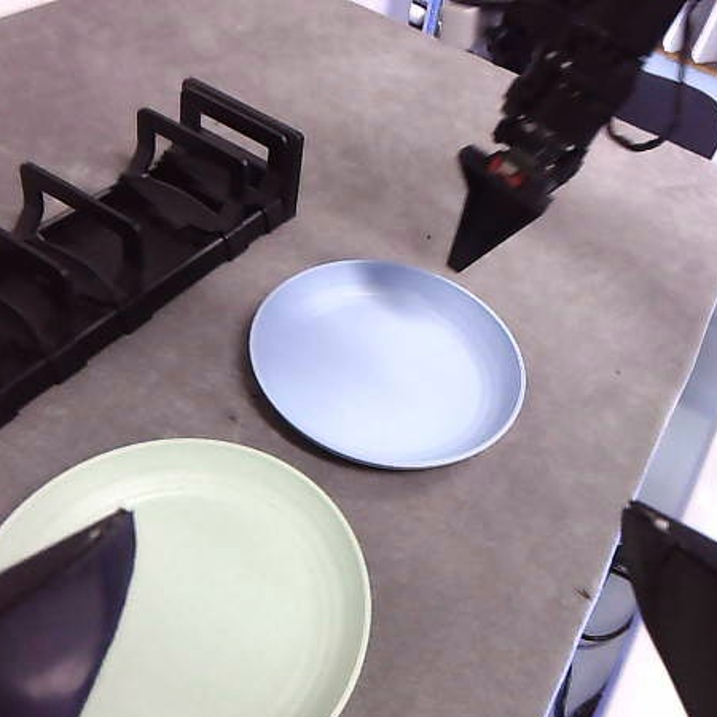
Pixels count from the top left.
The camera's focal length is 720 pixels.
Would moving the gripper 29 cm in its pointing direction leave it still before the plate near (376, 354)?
yes

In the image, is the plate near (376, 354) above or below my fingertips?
above

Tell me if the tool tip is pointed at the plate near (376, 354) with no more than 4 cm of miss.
no

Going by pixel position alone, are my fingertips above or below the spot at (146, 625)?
above

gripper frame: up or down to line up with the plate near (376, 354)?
down

